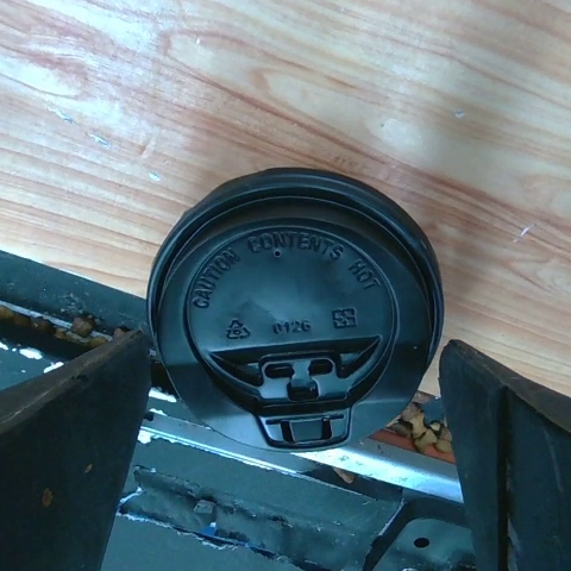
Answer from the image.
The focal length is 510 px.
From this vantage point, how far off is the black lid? 0.141 m
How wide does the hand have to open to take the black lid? 0.084 m
